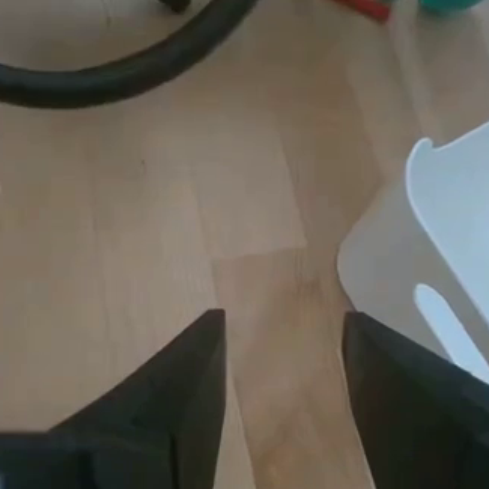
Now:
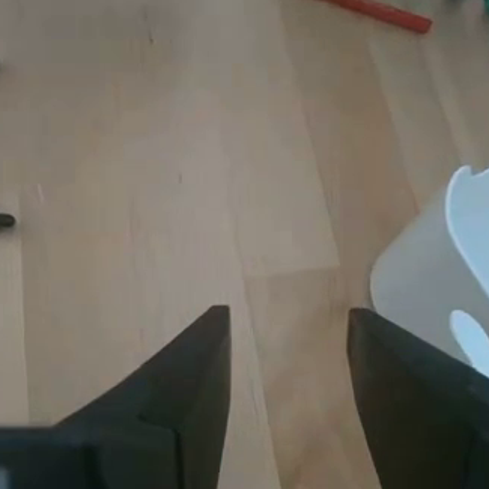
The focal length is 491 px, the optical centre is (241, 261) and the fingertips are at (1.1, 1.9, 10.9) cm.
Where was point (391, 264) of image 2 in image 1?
[358, 242]
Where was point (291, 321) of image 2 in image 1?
[260, 303]
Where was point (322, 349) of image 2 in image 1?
[292, 331]
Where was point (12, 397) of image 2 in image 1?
out of view
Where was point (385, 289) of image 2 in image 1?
[351, 268]
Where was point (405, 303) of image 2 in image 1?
[371, 279]
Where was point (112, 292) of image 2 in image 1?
[74, 280]
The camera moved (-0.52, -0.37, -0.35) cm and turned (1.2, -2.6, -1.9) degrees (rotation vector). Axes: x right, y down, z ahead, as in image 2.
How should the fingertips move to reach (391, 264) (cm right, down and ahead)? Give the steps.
Match in image 1: (358, 242)
Lens distortion: small, but the parallax is too slight for a reliable depth
Depth ≈ 20.3 cm
Right of the camera = (x − centre x) × depth / focal length = (391 − 241) × 20.3 / 491 = 6.2 cm
Down from the camera = (y − centre y) × depth / focal length = (264 − 261) × 20.3 / 491 = 0.1 cm
From the fingertips = (right, down, depth) − fingertips = (6.2, 0.1, 20.3) − (1.1, 1.9, 10.9) = (5.1, -1.8, 9.4) cm
Between the fingers? no
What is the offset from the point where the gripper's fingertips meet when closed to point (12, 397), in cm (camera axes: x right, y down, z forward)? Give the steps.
Match in image 1: out of view, so can't triangulate
Depth ≈ 18.8 cm
Right of the camera = (x − centre x) × depth / focal length = (12 − 241) × 18.8 / 491 = -8.8 cm
Down from the camera = (y − centre y) × depth / focal length = (397 − 261) × 18.8 / 491 = 5.2 cm
From the fingertips = (right, down, depth) − fingertips = (-8.8, 5.2, 18.8) − (1.1, 1.9, 10.9) = (-9.9, 3.3, 7.9) cm
Between the fingers? no
